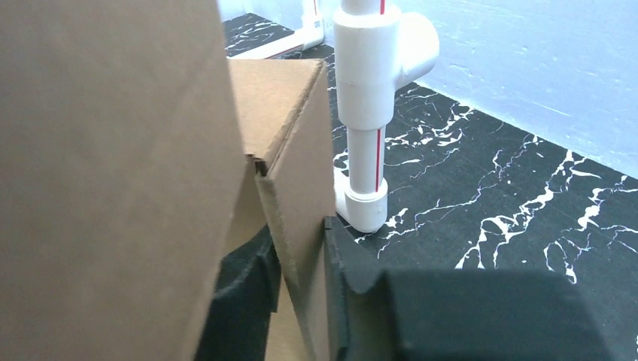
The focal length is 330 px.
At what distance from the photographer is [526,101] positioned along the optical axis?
341 mm

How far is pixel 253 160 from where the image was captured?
8.5 centimetres

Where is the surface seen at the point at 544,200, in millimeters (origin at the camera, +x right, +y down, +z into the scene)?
(197, 14, 283)

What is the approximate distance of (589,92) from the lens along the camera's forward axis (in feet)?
0.959

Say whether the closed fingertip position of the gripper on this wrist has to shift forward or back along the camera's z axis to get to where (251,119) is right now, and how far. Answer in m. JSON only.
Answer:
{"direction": "back", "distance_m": 0.053}

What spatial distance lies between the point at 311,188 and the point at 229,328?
0.061 m

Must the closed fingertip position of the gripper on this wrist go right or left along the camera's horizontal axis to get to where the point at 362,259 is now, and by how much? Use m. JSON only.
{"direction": "right", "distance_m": 0.020}

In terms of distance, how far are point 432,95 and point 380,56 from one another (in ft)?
0.945

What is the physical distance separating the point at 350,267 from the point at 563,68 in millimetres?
333

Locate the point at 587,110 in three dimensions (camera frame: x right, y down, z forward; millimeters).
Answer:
(249, -68, 300)

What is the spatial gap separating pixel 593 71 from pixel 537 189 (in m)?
0.112

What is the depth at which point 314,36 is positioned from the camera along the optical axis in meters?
0.556

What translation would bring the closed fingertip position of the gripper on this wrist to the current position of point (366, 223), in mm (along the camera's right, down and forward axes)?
(46, 14, 112)

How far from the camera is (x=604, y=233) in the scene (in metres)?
0.253

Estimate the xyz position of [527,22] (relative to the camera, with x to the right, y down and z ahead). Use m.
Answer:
(0.198, -0.153, 0.307)

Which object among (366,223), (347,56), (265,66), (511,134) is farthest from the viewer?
(511,134)

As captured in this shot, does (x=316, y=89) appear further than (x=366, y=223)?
No

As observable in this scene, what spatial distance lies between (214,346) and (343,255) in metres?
0.045

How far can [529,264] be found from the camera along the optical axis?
243 millimetres

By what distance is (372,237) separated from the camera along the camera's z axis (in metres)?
0.277

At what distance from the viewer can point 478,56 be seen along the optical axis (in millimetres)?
363

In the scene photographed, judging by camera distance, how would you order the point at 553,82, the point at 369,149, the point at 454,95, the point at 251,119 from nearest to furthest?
the point at 251,119
the point at 369,149
the point at 553,82
the point at 454,95

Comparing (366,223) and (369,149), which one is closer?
(369,149)

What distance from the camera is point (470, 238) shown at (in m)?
0.265

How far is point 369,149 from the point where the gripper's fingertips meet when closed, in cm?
8.3

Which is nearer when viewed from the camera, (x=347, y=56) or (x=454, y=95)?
(x=347, y=56)

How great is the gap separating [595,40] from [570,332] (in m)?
0.348
